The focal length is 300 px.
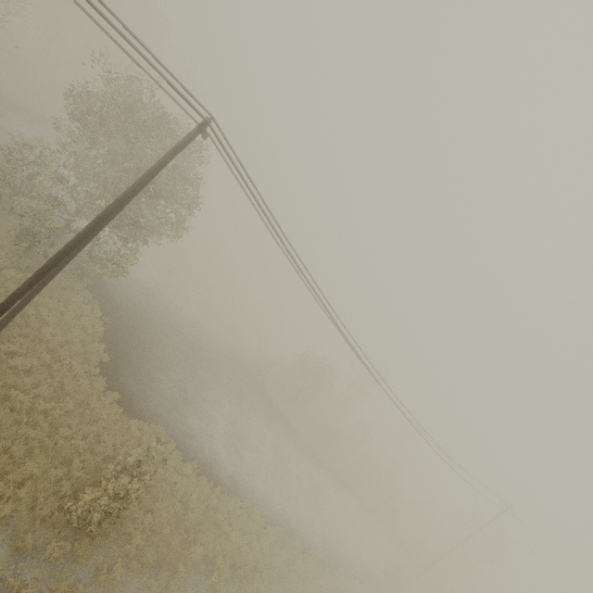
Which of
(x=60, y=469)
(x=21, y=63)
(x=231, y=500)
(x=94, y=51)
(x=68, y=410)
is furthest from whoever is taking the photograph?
(x=94, y=51)

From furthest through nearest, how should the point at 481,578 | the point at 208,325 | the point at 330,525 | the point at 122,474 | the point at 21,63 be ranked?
1. the point at 481,578
2. the point at 21,63
3. the point at 208,325
4. the point at 330,525
5. the point at 122,474

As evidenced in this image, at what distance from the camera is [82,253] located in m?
16.6

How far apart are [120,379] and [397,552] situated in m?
34.0

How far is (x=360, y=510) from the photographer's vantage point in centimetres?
3109

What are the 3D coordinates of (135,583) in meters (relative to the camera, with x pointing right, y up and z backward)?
(-5.72, -10.20, -10.55)

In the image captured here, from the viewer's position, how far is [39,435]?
10.8m

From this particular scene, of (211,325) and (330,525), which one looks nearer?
(330,525)

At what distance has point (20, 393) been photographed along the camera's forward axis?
1110cm

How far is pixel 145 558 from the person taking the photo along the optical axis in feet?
36.8

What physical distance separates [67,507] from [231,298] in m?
33.4

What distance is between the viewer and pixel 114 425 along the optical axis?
13.5 m

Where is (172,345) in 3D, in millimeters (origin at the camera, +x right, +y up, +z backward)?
(-9439, -3712, -22625)

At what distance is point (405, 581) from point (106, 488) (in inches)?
1240

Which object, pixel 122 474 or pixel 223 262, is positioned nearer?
pixel 122 474

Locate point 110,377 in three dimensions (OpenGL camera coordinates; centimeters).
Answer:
(-992, -433, -1583)

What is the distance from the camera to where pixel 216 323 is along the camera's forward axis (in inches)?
1267

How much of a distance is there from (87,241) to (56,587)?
1049 cm

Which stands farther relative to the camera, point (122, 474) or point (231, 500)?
point (231, 500)
